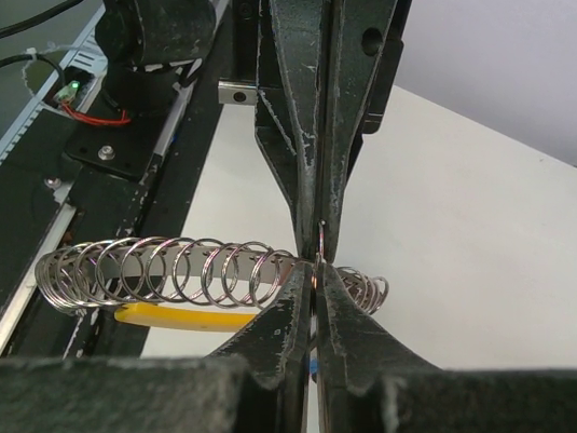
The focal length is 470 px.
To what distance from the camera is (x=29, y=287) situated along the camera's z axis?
1.173 ft

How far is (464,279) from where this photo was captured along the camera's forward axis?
53.2cm

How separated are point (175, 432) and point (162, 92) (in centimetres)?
46.9

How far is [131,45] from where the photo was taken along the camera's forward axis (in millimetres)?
387

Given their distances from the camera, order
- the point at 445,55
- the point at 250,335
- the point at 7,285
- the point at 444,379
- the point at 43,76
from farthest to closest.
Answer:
the point at 445,55
the point at 43,76
the point at 7,285
the point at 250,335
the point at 444,379

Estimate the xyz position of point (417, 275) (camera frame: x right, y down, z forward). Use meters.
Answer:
(0.145, 0.066, 0.509)

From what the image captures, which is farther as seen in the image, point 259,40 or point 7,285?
point 7,285

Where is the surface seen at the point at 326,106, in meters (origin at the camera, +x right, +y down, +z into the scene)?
(0.014, -0.040, 0.168)

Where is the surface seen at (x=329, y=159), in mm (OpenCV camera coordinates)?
(15, -20, 167)

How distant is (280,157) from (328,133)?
0.141 ft

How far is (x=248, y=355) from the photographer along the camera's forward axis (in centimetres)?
7.8

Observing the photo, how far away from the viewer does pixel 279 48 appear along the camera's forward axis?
162 mm

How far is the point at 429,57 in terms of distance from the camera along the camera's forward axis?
743 mm

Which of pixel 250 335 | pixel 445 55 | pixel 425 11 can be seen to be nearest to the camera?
pixel 250 335

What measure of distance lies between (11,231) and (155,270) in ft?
0.93

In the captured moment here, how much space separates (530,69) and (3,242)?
76.1 cm

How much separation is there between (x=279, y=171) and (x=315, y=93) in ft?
0.16

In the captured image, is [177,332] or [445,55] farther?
[445,55]

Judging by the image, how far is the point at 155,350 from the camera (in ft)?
1.20

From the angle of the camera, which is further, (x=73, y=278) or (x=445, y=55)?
(x=445, y=55)

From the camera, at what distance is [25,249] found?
1.215 ft

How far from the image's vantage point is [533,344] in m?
0.51

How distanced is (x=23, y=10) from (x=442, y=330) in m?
0.56
